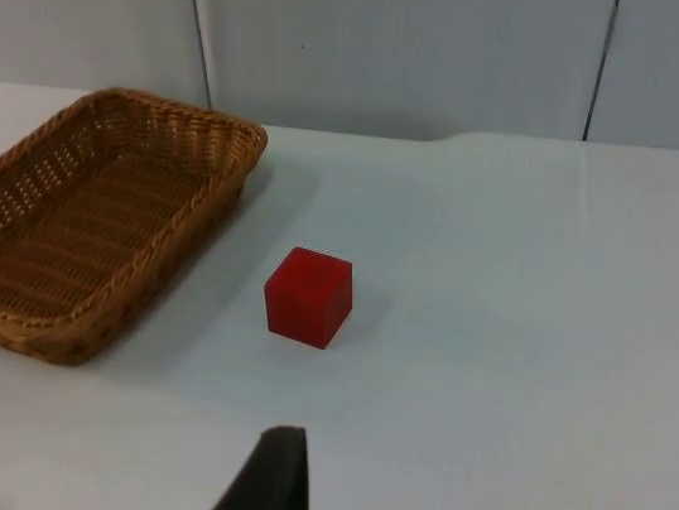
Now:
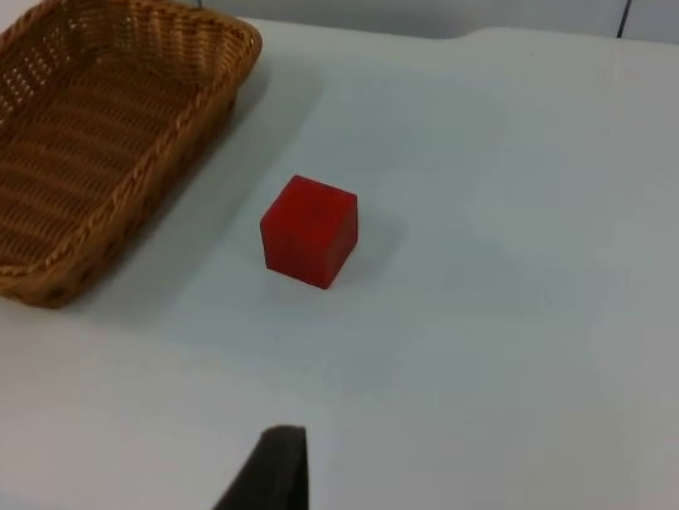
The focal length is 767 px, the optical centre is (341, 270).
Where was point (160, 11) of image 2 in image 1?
[178, 114]
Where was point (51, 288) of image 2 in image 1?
[74, 341]
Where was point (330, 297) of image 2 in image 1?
[326, 355]
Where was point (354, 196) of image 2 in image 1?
[349, 264]
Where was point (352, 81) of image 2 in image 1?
[347, 175]
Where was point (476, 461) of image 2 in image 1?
[463, 499]
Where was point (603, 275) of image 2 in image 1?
[576, 338]
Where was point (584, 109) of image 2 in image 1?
[555, 199]
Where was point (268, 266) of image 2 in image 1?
[270, 329]
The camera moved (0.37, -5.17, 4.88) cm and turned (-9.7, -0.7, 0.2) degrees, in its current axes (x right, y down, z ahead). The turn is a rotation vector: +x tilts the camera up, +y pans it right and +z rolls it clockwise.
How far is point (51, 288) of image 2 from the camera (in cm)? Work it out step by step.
Match in image 1: (74, 341)
Lens distortion: small
Corrected for the turn = (74, 341) rotated by (9.7, 0.7, -0.2) degrees = (85, 212)
Disparity in y = 212 - 288 = -76 px
Pixels from centre = 212 - 270 = -58 px
Depth = (focal length × move down - pixels from centre × move ahead) / disparity = (767 × (-5.17) - (-58) × 4.88) / (-76) = (-3965.39 - (-283.04)) / (-76) = -3682.35 / (-76) = 48.5 cm
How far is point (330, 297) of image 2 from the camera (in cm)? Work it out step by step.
Match in image 1: (326, 355)
Lens distortion: small
Corrected for the turn = (326, 355) rotated by (9.7, 0.7, -0.2) degrees = (336, 225)
Disparity in y = 225 - 297 = -72 px
Pixels from centre = 225 - 270 = -45 px
Depth = (focal length × move down - pixels from centre × move ahead) / disparity = (767 × (-5.17) - (-45) × 4.88) / (-72) = (-3965.39 - (-219.6)) / (-72) = -3745.79 / (-72) = 52.0 cm
